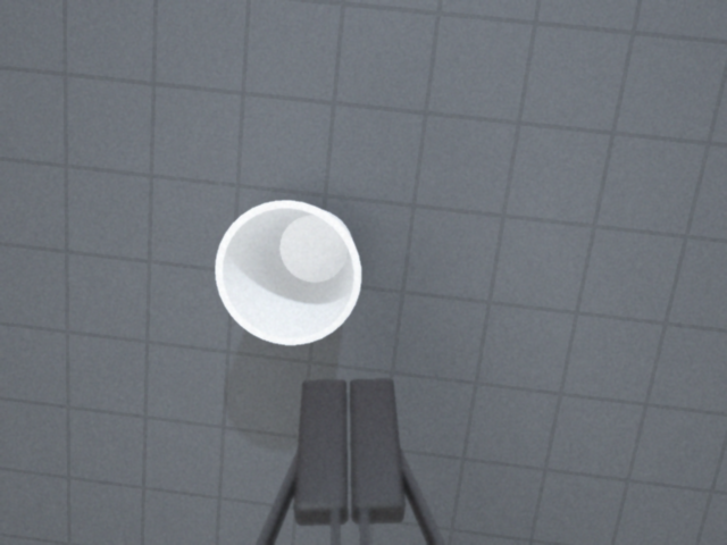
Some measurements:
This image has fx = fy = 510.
- How far is point x=457, y=217 from where the picture was taken, in cm? Answer in a sentence.
- Point x=457, y=217 sits 31.0cm from the camera.
- How far is the cup located at x=289, y=271 from where the picture was taken, in cm? Answer in a sentence.
- The cup located at x=289, y=271 sits 31.8cm from the camera.
- How far is point x=220, y=179 from where the picture was taken, in cm? Answer in a sentence.
- Point x=220, y=179 sits 31.4cm from the camera.
- How far is point x=108, y=344 from where the picture was taken, in cm? Answer in a sentence.
- Point x=108, y=344 sits 34.0cm from the camera.
